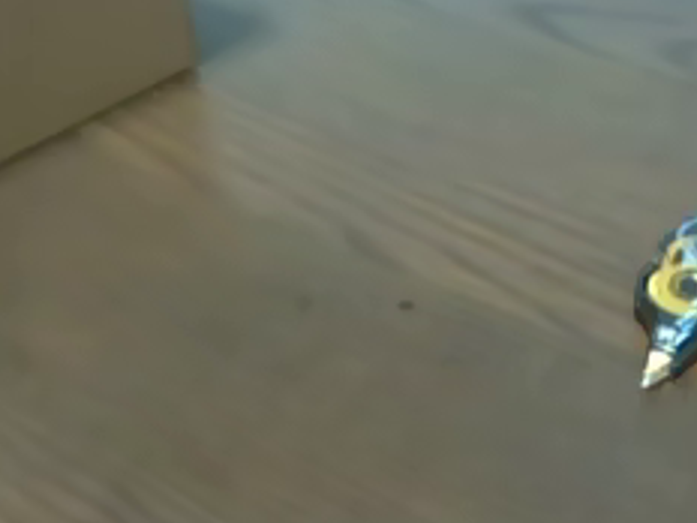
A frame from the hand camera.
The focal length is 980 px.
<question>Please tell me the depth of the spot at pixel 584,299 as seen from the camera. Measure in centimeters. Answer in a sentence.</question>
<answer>Measured from the camera, the spot at pixel 584,299 is 36.7 centimeters away.</answer>
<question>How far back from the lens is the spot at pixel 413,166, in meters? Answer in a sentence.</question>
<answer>In this image, the depth of the spot at pixel 413,166 is roughly 0.447 meters.</answer>
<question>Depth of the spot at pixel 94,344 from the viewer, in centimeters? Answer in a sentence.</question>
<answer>In this image, the depth of the spot at pixel 94,344 is roughly 36.0 centimeters.</answer>
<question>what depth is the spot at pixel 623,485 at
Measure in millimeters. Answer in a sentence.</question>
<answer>The distance from the camera to the spot at pixel 623,485 is 295 millimeters.</answer>
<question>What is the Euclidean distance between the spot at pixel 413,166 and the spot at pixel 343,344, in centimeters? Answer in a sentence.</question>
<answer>The real-world distance between the spot at pixel 413,166 and the spot at pixel 343,344 is approximately 12.3 centimeters.</answer>
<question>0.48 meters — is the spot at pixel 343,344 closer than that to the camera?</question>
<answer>Yep.</answer>
